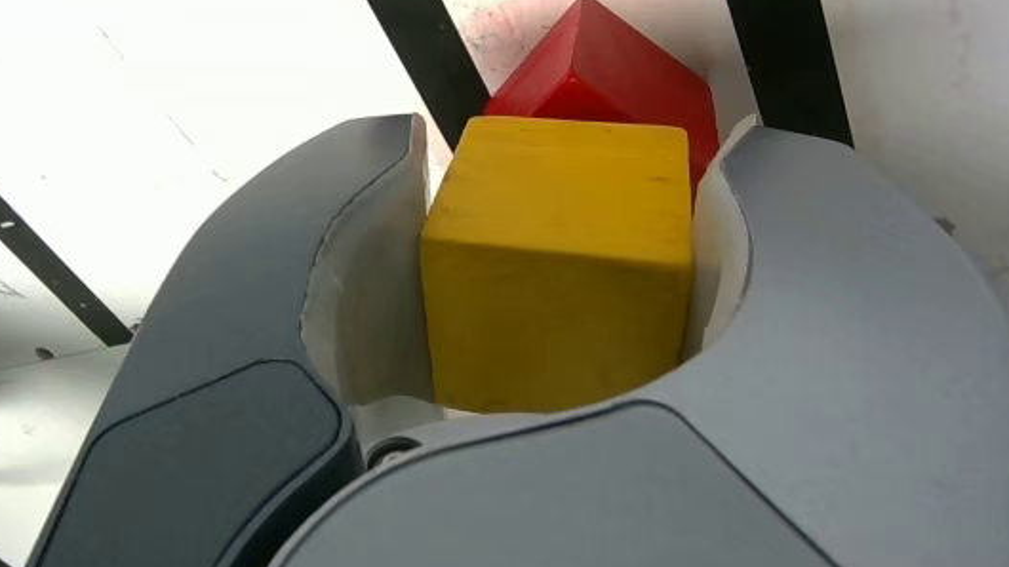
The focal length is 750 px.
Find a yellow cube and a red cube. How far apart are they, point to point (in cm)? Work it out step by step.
Yellow cube: pixel (556, 229), depth: about 10.6 cm
Red cube: pixel (591, 71), depth: about 15.0 cm
Difference in the image plane: about 3.3 cm
Depth difference = 15.0 - 10.6 = 4.4 cm
Straight-line distance = sqrt(difference in the image plane^2 + depth difference^2) = sqrt(3.3^2 + 4.4^2) = 5.5 cm
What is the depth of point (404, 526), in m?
0.055
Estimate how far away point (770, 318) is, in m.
0.068
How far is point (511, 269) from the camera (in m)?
0.105
